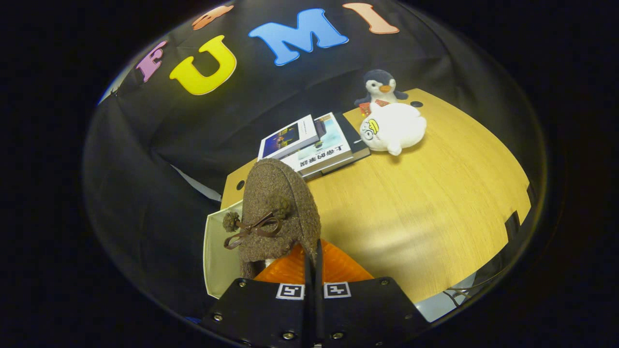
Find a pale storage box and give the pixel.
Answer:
[216,251]

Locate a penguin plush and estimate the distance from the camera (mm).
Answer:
(380,87), 366 mm

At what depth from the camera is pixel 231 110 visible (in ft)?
2.026

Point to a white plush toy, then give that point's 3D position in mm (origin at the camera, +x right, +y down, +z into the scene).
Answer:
(394, 128), at (210, -155, 355)

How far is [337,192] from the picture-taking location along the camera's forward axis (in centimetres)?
42.9

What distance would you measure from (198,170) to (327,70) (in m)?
0.985

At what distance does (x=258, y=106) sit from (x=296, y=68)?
0.267 meters

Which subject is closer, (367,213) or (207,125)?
(367,213)

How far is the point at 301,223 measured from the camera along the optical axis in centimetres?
12.9

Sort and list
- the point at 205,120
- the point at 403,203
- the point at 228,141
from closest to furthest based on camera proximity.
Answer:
the point at 403,203 < the point at 205,120 < the point at 228,141

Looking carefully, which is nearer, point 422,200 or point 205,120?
point 422,200

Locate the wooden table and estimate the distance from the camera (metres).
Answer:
(425, 208), 0.293 metres

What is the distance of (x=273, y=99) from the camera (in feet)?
2.030

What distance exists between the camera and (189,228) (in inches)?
26.85

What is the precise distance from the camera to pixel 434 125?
1.278ft

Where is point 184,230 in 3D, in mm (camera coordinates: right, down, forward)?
(-750, 337, 646)

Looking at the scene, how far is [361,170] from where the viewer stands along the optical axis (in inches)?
17.06

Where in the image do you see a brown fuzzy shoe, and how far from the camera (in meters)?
(280, 212), 0.134 meters

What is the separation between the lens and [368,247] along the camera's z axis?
314 mm

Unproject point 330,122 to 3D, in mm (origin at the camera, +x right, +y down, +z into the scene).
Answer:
(60, -235, 527)

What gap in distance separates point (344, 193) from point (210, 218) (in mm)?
376

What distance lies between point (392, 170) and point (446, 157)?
17.6cm
